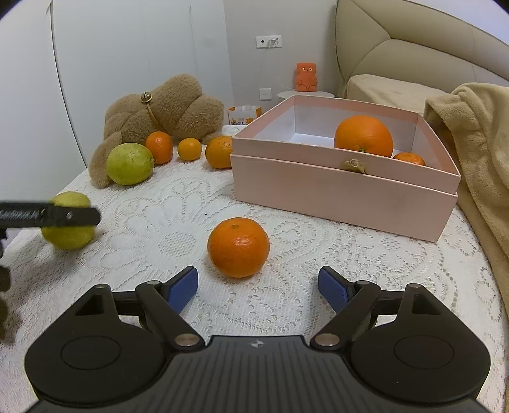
If someone accidentally deleted half the image and the green fruit at pixel [129, 164] survived, which half went, left or right?

right

If you index the photo as a matrix with rows counted from the top, does the small orange at pixel [237, 246] sit in a later row than the brown plush toy?

yes

Suppose the small orange at pixel [237, 246] gets packed so it sits right over the green fruit at pixel [129, 164]. In the photo, does the small orange at pixel [237, 246] move left or right?

left

If each half of the frame held a separate inventory, which half's inventory, left or right, would be missing the brown plush toy?

right

If a sonar at the camera pinged, whose echo would come back last, the green fruit at pixel [129, 164] or the small orange at pixel [237, 246]?

the green fruit

